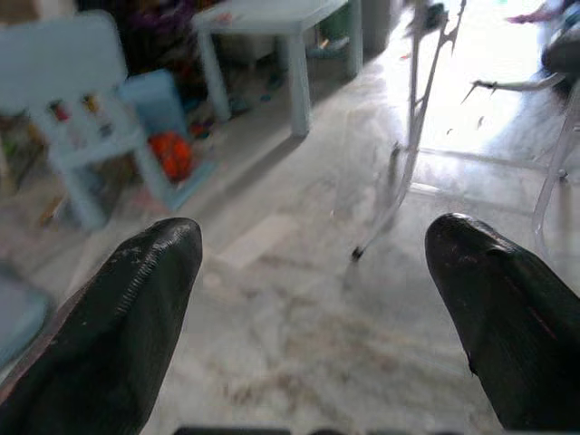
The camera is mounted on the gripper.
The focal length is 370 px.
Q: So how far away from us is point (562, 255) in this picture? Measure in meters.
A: 1.019 m
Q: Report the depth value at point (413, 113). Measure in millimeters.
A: 1001 mm
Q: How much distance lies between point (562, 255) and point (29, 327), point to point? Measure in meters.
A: 1.450 m
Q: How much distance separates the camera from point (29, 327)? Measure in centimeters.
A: 96.2 cm
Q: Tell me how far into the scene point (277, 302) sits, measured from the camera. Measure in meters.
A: 1.005 m
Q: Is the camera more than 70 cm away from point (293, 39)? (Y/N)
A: Y
